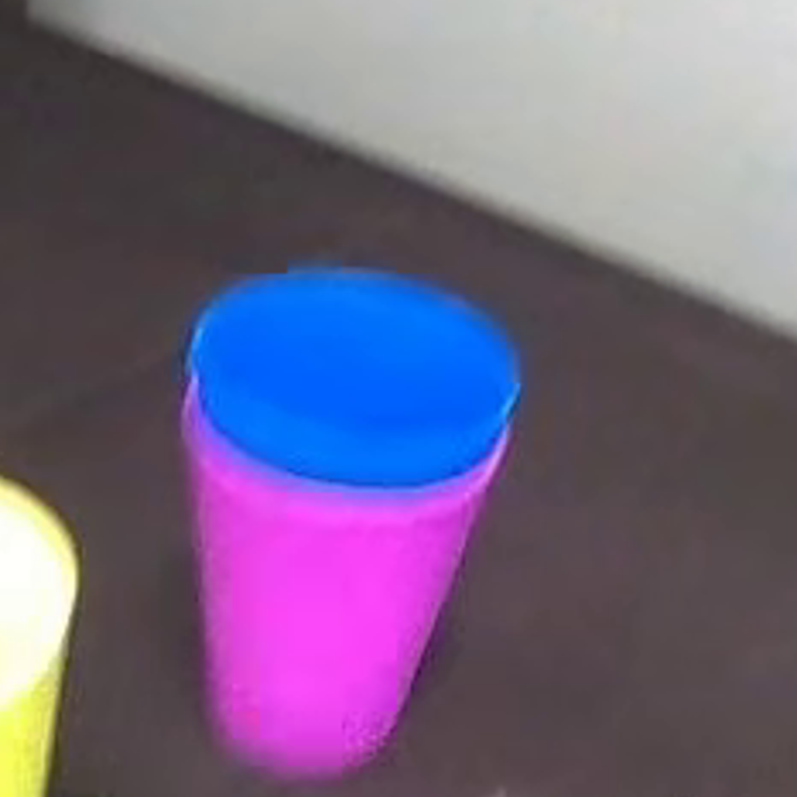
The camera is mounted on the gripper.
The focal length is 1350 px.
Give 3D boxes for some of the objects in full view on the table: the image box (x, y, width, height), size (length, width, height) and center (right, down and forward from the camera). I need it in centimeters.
magenta cup: [181, 390, 325, 386]; [5.8, 1.8, 8.2]; [-1.8, 4.9, 27.1] cm

